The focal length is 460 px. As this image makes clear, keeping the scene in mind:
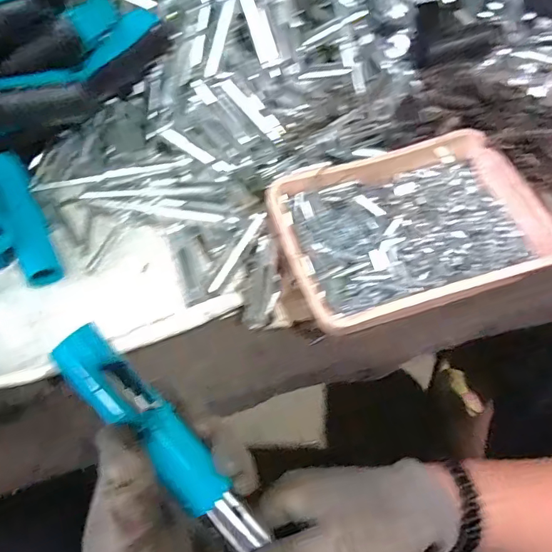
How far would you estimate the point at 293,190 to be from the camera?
37.8cm

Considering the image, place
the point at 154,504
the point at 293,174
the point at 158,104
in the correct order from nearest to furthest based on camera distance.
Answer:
the point at 154,504
the point at 293,174
the point at 158,104

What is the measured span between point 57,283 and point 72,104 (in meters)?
0.151

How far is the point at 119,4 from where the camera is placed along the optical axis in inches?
17.37

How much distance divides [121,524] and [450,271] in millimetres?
293

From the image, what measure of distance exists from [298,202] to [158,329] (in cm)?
15.2

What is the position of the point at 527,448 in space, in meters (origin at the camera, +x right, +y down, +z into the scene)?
(0.275, 0.190, 0.506)

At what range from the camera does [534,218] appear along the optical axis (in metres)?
0.372

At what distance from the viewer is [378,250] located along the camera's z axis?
0.373 meters

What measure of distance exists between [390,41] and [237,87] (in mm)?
172

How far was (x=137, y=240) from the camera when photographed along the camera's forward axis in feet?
1.278

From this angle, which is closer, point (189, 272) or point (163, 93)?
point (189, 272)

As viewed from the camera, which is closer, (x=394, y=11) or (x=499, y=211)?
(x=499, y=211)

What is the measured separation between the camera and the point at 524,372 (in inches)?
21.05

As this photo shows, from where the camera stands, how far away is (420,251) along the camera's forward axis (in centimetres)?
37.9

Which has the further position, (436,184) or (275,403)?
(275,403)

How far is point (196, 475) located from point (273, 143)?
292 mm

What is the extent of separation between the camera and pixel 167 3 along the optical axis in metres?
0.435

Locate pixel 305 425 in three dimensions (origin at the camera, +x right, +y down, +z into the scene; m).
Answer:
(0.056, 0.290, 0.871)

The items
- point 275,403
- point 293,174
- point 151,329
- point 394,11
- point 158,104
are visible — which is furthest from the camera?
point 275,403

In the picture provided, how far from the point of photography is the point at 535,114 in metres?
0.464

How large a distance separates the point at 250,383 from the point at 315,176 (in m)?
0.178

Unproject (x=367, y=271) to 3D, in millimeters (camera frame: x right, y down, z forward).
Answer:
(71, -3, 360)
